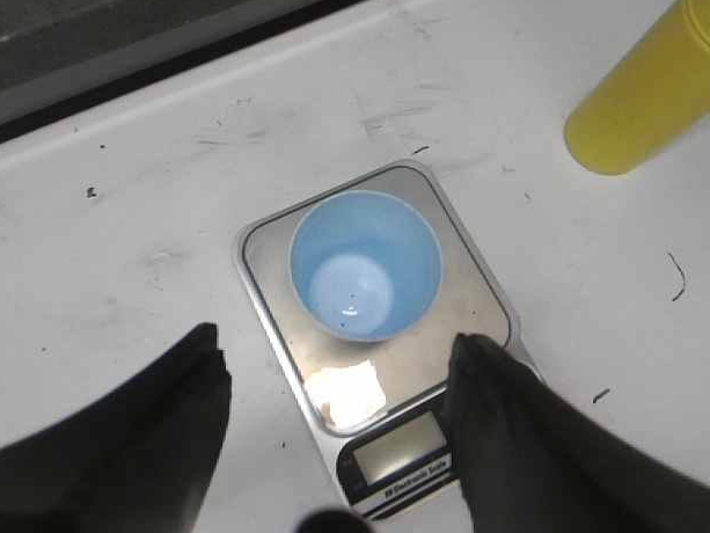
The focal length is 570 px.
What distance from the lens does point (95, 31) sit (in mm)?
334

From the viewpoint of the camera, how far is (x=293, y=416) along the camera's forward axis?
1.194ft

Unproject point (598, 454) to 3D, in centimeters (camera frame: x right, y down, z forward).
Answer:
(3.1, 2.4, 7.6)

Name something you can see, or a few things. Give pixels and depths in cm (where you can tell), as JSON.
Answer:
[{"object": "cup", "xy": [366, 265], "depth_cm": 34.8}, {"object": "scale", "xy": [441, 234]}]

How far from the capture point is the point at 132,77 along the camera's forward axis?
416 mm

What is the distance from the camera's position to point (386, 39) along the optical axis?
0.447 meters

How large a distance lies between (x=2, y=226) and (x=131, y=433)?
36.6 cm

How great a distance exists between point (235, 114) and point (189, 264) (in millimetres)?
118

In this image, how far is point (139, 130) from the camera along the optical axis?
40.4 centimetres

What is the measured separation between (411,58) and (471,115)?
0.218ft

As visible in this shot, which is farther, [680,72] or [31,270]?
[31,270]

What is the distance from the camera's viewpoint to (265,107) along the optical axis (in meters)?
0.419

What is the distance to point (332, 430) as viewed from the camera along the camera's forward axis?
0.332 metres

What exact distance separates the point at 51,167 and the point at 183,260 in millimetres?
114

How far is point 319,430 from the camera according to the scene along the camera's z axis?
1.137ft

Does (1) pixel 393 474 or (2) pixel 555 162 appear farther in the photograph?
(2) pixel 555 162

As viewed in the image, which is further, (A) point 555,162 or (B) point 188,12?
(A) point 555,162

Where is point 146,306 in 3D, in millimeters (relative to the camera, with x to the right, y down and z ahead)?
(-136, 26, 373)
